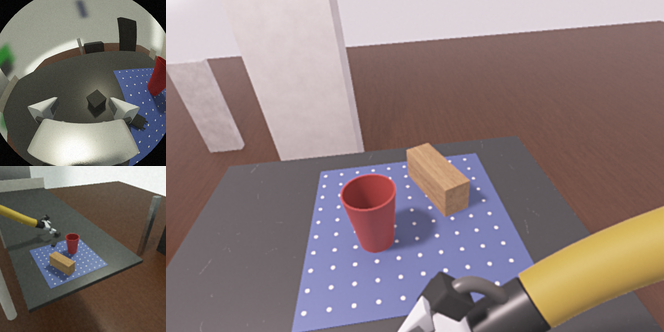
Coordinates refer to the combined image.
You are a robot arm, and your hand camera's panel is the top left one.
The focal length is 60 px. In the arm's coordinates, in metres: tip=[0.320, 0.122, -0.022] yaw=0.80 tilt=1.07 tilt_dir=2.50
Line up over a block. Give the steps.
Block: at (96, 99)
Where the gripper would land, going straight down: (89, 112)
Error right in the image ~ 0.020 m
Error up in the image ~ 0.018 m
Image right, in the arm's axes = (cos(yaw), sin(yaw)) = (cos(0.80), sin(0.80)) = (0.697, 0.717)
Image up, in the arm's axes = (-sin(yaw), cos(yaw)) = (-0.717, 0.697)
Move = error right * image right + error up * image up = 0.020 * (0.697, 0.717) + 0.018 * (-0.717, 0.697) = (0.001, 0.027) m
New position = tip + move = (0.320, 0.122) + (0.001, 0.027) = (0.321, 0.149) m
Length of the move = sqrt(0.001**2 + 0.027**2) = 0.027 m
Lined up before the move (within 0.02 m)? 0.027 >= 0.02, so no
